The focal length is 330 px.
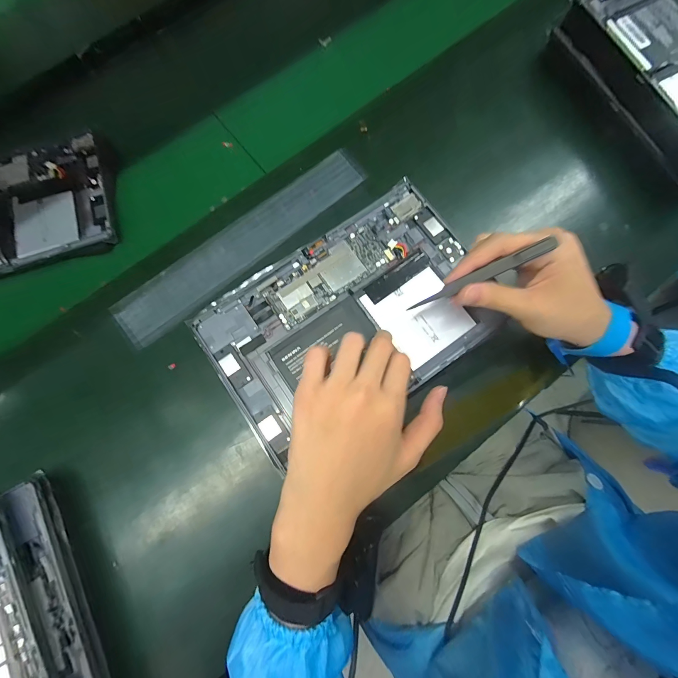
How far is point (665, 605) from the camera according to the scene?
203 millimetres

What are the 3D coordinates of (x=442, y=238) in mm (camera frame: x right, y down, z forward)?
(100, -98, 317)

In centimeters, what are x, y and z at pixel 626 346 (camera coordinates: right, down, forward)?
(23.4, 0.6, 26.7)

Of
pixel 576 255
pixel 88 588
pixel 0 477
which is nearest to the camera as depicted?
pixel 576 255

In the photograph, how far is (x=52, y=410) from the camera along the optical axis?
351mm

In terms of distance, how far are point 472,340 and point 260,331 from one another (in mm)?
192

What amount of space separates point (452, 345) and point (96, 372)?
1.236 feet

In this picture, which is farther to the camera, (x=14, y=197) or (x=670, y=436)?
(x=14, y=197)

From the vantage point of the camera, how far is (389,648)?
402mm

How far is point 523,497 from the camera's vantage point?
39.0cm

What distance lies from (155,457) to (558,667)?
1.156 feet

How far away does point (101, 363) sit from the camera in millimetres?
362

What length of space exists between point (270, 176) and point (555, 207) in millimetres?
340

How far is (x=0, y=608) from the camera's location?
269 mm

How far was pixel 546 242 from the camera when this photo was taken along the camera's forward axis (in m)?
0.225

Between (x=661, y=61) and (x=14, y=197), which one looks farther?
(x=14, y=197)

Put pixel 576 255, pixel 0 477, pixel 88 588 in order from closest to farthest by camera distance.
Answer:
pixel 576 255 → pixel 88 588 → pixel 0 477

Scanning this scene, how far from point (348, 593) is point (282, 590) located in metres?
0.050

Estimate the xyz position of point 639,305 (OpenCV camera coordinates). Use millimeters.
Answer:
(274, -30, 298)

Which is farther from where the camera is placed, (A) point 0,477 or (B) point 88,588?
(A) point 0,477

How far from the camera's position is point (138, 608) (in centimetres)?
30.7

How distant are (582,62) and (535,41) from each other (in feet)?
0.229

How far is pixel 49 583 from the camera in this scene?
0.287 meters
